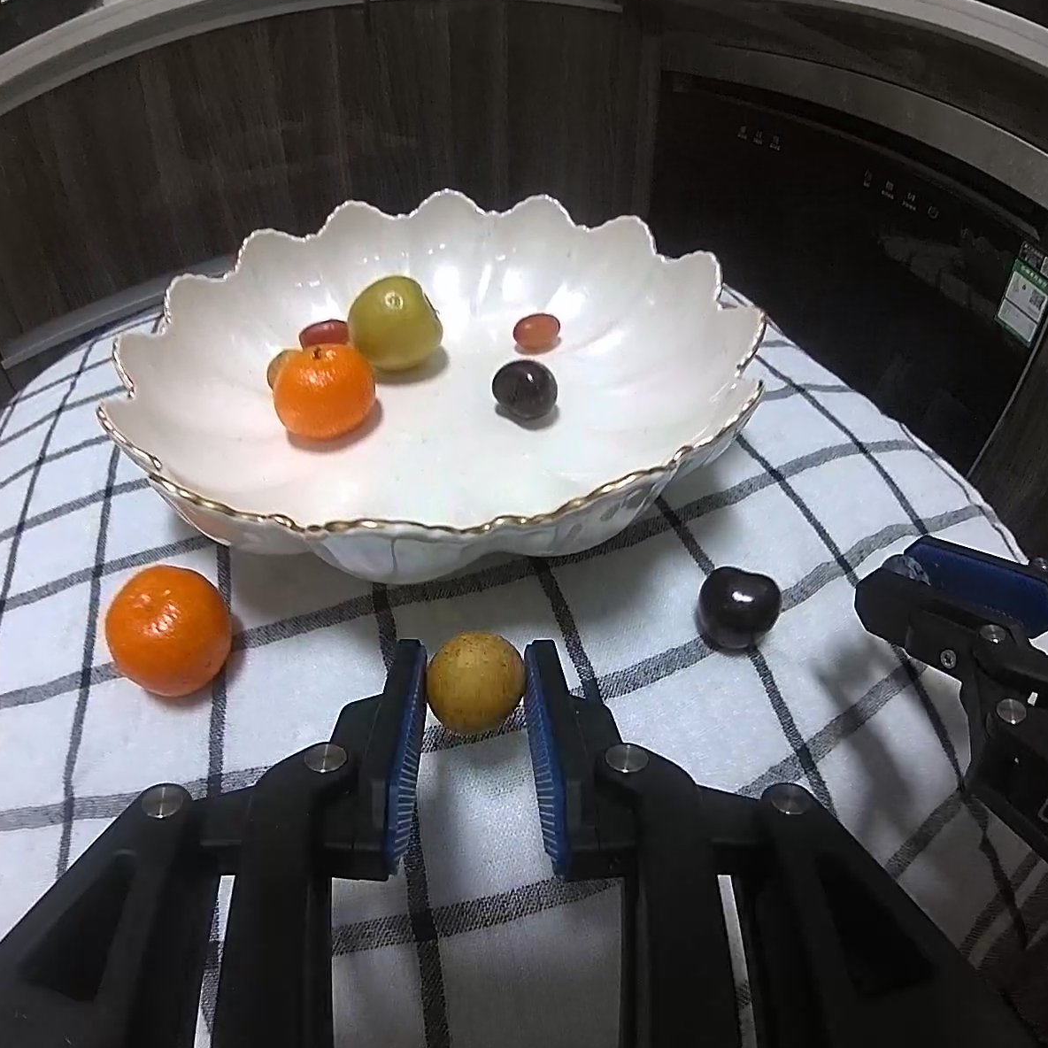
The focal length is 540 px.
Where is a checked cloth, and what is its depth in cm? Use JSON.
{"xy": [39, 758], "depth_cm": 13.6}
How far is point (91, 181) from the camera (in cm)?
43.8
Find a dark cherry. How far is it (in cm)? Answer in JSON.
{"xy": [738, 607], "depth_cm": 15.6}
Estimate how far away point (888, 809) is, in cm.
11.7
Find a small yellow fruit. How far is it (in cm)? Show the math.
Pixel: (474, 680)
Endpoints: (475, 632), (475, 735)
Size in pixels = 735 - 632 = 103 px
Real size ≈ 2.2 cm
Depth = focal length · real size / size in pixels = 540 · 2.2 / 103 = 11.5 cm
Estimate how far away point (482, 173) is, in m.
0.64
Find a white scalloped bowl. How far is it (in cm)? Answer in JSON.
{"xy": [658, 483], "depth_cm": 13.6}
